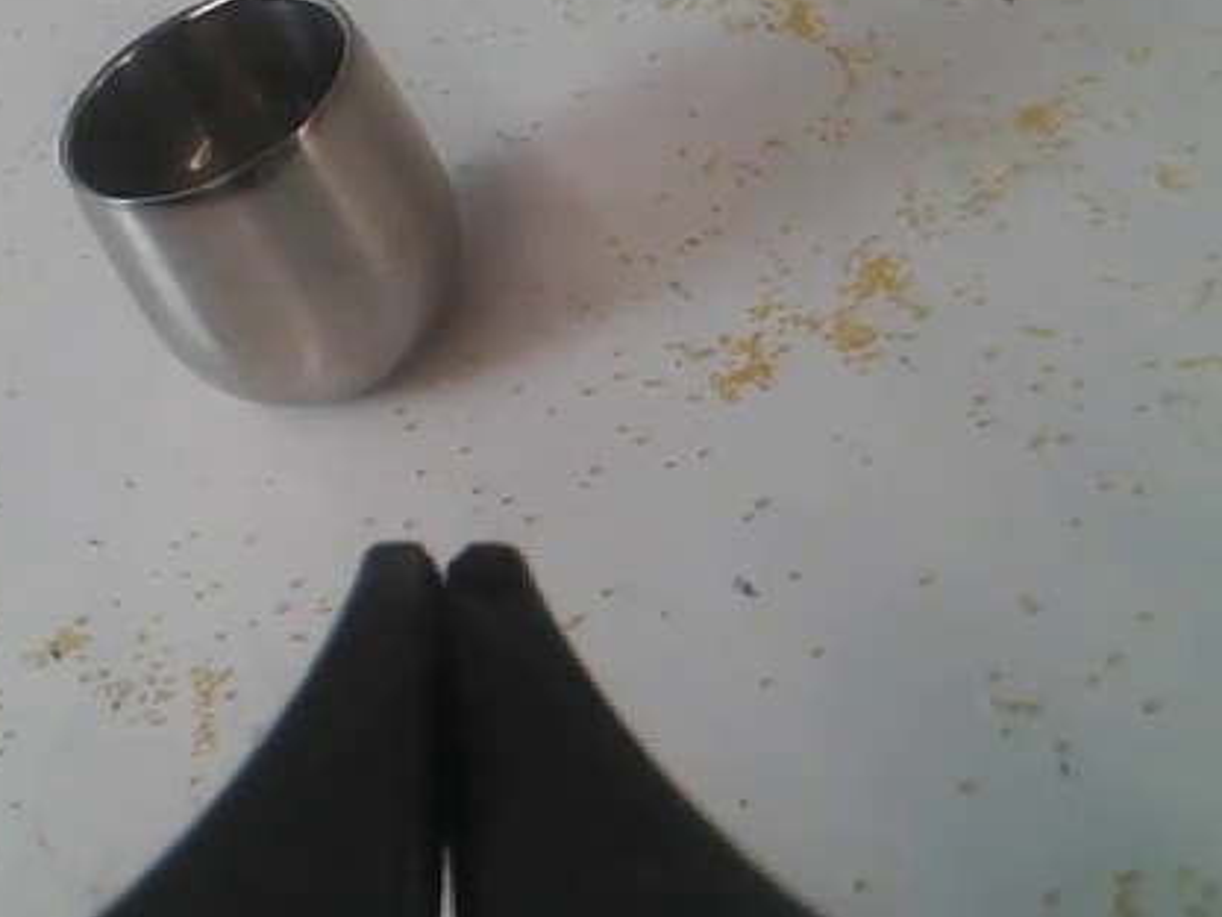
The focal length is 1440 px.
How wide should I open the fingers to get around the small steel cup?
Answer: About 70 millimetres.
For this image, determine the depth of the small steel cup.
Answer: 276 millimetres from the camera.
